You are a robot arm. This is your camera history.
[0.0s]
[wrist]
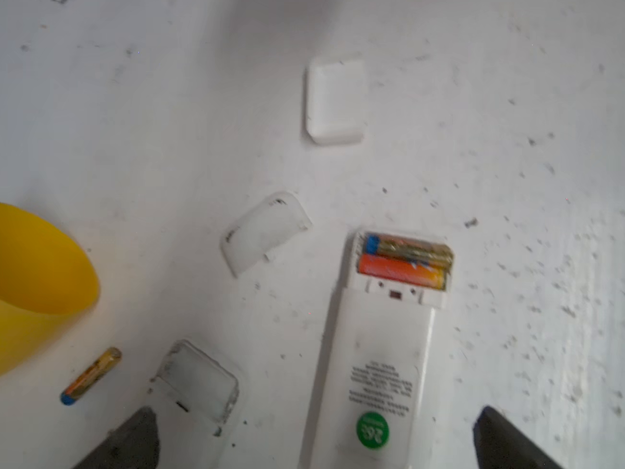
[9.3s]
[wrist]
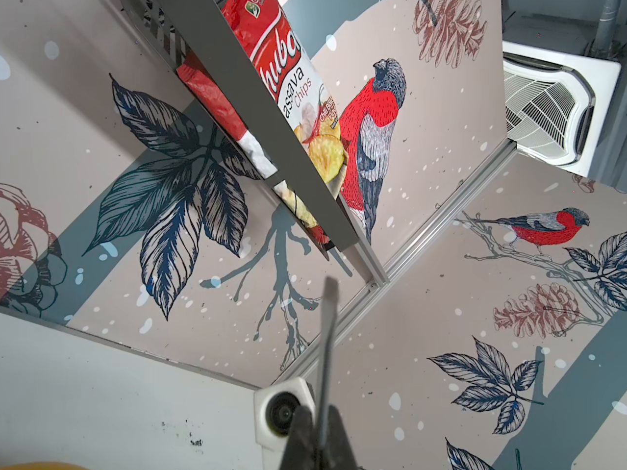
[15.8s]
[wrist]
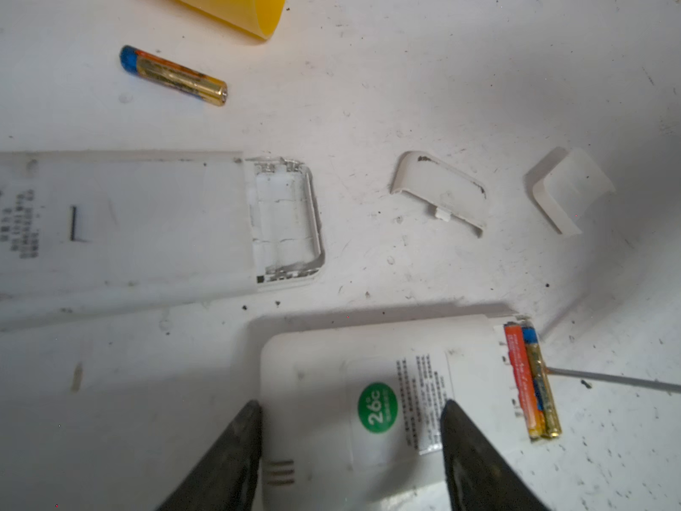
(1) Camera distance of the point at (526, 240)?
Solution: I'd say 16.1 cm.
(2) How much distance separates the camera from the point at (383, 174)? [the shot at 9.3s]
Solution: Approximately 73.8 cm.
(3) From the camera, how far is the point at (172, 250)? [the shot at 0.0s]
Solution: Looks like 21.6 cm.
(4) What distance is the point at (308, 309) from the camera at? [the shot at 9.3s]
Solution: It's about 83.8 cm away.
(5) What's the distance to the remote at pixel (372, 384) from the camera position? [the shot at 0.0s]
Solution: Estimated at 15.4 cm.
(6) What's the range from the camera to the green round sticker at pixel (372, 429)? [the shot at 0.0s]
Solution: It's 15.0 cm away.
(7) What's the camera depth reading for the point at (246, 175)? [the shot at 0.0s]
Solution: About 21.5 cm.
